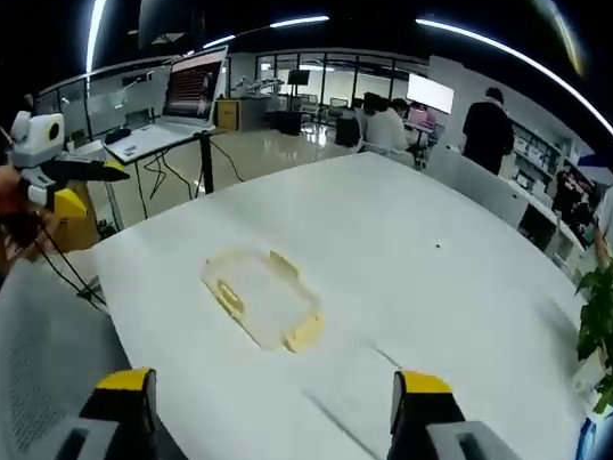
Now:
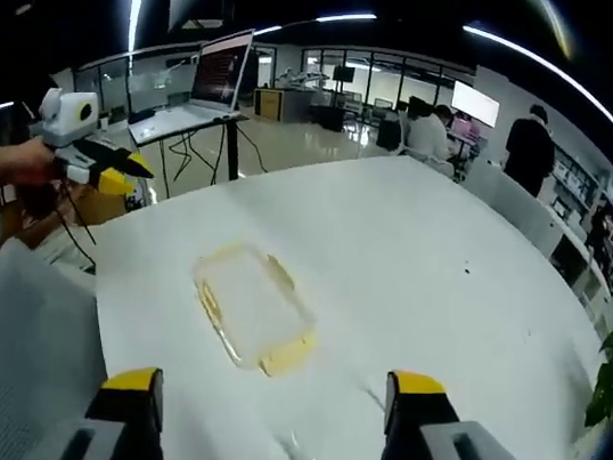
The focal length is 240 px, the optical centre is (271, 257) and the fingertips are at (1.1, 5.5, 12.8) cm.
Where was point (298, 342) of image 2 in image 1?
[312, 320]
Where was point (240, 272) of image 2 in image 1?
[247, 269]
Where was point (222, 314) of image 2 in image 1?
[244, 305]
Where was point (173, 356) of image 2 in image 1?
[202, 348]
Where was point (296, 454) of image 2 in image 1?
[326, 405]
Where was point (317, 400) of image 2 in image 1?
[337, 363]
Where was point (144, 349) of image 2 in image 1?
[171, 349]
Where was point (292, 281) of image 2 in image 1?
[295, 270]
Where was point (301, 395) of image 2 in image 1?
[323, 362]
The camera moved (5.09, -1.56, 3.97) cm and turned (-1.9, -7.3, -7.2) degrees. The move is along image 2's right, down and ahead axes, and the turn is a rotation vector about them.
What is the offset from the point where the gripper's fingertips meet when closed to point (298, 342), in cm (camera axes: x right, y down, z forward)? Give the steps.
In image 1: (312, 320)
Lens distortion: small
Corrected for the turn = (312, 320) rotated by (1.9, 7.3, 7.2) degrees = (336, 320)
Shift in x = 336 - 298 = 38 px
Pixels from centre = 336 - 271 = 65 px
Depth = (focal length * move right - pixels from centre * move ahead) / shift = (240 * 5.09 - 65 * 3.97) / 38 = (1221.6 - 258.05) / 38 = 963.55 / 38 = 25.4 cm
Right of the camera ~ 3.0 cm
Down from the camera ~ 9.5 cm
From the fingertips = (right, down, depth) - fingertips = (3.0, 9.5, 25.4) - (1.1, 5.5, 12.8) = (1.9, 4.0, 12.6) cm
Between the fingers? no
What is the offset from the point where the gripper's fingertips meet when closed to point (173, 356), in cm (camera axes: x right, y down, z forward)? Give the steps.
In image 1: (202, 348)
Lens distortion: too large to triangulate
Estimated depth ~ 24.0 cm
Right of the camera ~ -11.1 cm
Down from the camera ~ 11.3 cm
From the fingertips = (right, down, depth) - fingertips = (-11.1, 11.3, 24.0) - (1.1, 5.5, 12.8) = (-12.2, 5.8, 11.2) cm
Between the fingers? no
